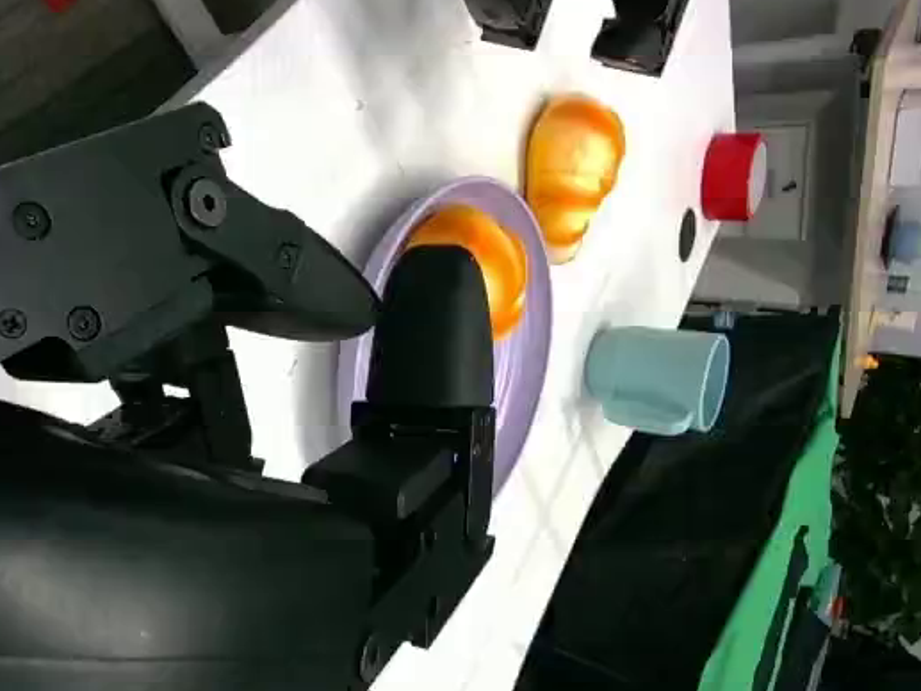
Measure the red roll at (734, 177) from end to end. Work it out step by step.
True size ≈ 8.9 cm
Edges: (734, 134), (734, 219)
Apparent size = 219 − 134 = 85 px
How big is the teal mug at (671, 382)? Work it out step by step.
True size ≈ 11.0 cm
Edges: (587, 376), (726, 386)
Apparent size = √((726 − 587)² + (386 − 376)²) = 139 px
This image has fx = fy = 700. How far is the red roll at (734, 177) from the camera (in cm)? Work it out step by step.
Distance from the camera = focal length × true size / apparent size = 700 × 8.9 / 85 = 73.3 cm
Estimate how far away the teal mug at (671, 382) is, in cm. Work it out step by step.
Distance from the camera = focal length × true size / apparent size = 700 × 11.0 / 139 = 55.4 cm
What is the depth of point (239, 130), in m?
0.257
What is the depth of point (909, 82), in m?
1.674
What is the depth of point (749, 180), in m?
0.719
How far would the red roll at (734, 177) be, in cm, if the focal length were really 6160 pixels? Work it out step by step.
Distance from the camera = focal length × true size / apparent size = 6160 × 8.9 / 85 = 645.0 cm
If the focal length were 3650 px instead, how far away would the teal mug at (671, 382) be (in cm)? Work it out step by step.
Distance from the camera = focal length × true size / apparent size = 3650 × 11.0 / 139 = 288.8 cm
